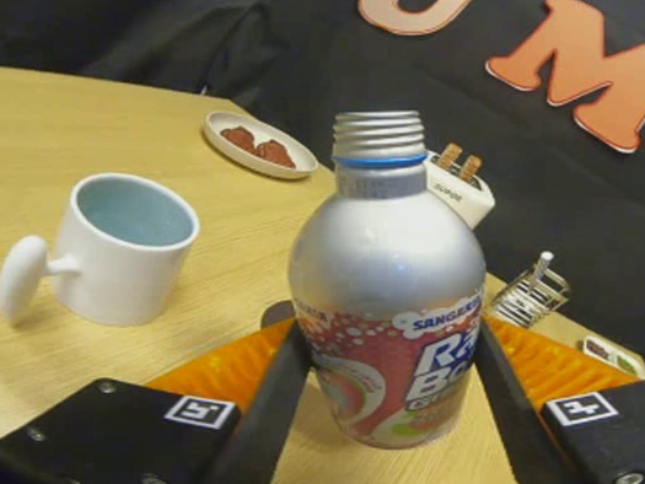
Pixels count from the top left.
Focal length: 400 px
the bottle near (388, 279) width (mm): 59
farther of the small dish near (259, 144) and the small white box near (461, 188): small dish
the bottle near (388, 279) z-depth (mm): 103
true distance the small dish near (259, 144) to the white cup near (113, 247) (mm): 525
